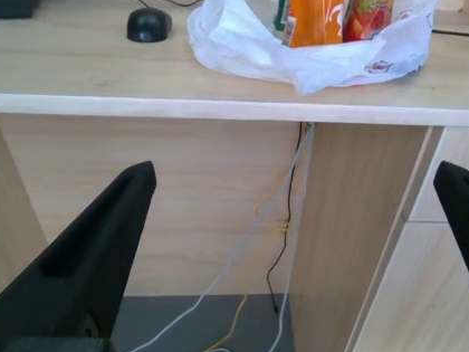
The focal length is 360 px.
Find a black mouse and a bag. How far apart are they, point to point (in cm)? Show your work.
Black mouse: at (149, 20), depth: about 46.1 cm
Bag: at (238, 47), depth: about 31.5 cm
Difference in the image plane: about 15.8 cm
Depth difference = 46.1 - 31.5 = 14.6 cm
Distance = sqrt(difference in the image plane^2 + depth difference^2) = sqrt(15.8^2 + 14.6^2) = 21.5 cm
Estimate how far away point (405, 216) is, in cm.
46.0
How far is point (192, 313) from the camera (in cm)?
119.7
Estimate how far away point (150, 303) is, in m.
1.22
